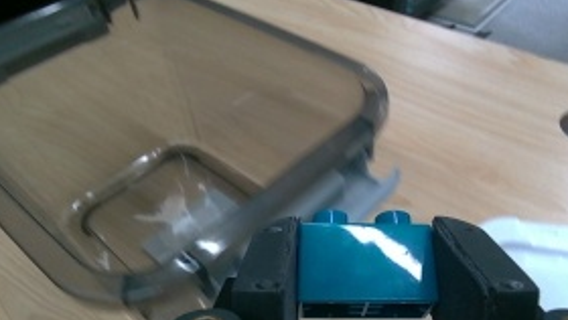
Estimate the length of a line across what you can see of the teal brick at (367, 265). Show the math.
Real size ≈ 2.2 cm
Opposite edges: (367, 225), (367, 316)
Size in the image = 316 − 225 = 91 px
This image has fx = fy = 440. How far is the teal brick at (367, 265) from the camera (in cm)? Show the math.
Depth = focal length × real size / size in the image = 440 × 2.2 / 91 = 10.6 cm
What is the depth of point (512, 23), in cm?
173.8
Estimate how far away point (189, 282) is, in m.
0.15
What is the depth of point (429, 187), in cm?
33.8
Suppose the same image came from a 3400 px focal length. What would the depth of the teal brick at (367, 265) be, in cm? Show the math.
Depth = focal length × real size / size in the image = 3400 × 2.2 / 91 = 82.2 cm
